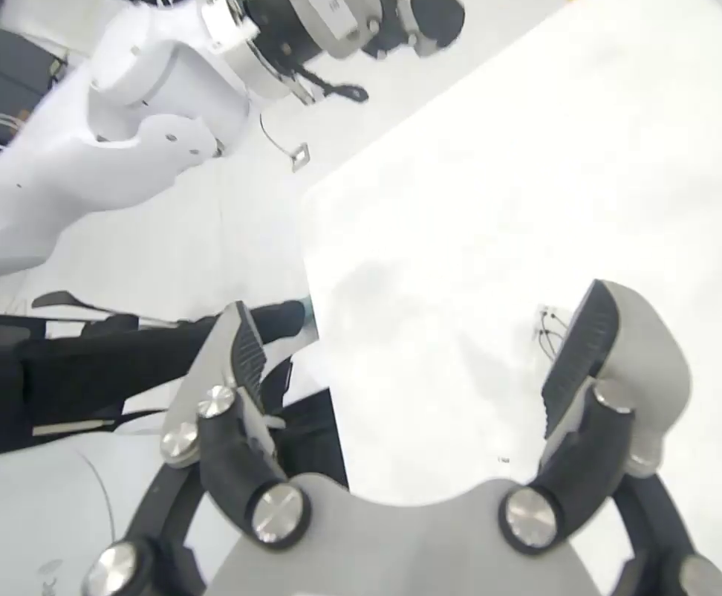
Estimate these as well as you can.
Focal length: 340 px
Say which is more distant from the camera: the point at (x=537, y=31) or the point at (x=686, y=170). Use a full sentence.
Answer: Out of the point at (x=537, y=31) and the point at (x=686, y=170), the one further from the camera is the point at (x=537, y=31).
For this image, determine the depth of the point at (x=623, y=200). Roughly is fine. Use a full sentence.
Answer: Seen from the camera, the point at (x=623, y=200) lies at a depth of 30 centimetres.
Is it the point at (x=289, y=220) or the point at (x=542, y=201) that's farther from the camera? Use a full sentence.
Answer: Between the point at (x=542, y=201) and the point at (x=289, y=220), the one that lies farther from the camera is the point at (x=289, y=220).
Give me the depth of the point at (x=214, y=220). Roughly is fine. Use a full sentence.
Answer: The z-distance from the camera to the point at (x=214, y=220) is 202 centimetres.
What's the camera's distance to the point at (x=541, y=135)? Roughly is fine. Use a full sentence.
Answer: The estimated depth of the point at (x=541, y=135) from the camera is 36 centimetres.
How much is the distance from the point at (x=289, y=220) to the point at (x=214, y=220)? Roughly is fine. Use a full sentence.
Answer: The segment joining the point at (x=289, y=220) and the point at (x=214, y=220) has a length of 61 centimetres.
